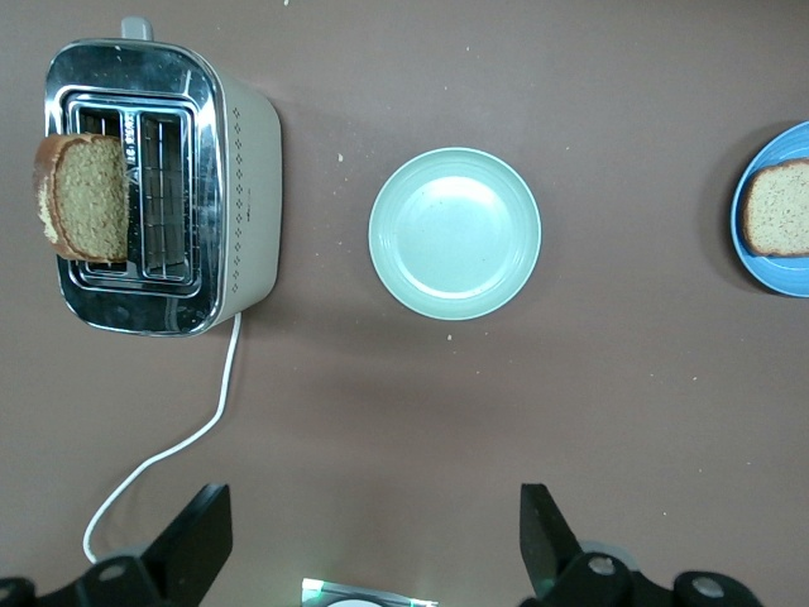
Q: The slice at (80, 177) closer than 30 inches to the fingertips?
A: Yep
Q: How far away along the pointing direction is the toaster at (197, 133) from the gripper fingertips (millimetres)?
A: Estimated 256 millimetres.
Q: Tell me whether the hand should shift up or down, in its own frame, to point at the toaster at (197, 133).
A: You'd move up.
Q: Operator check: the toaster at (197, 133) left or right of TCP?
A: left
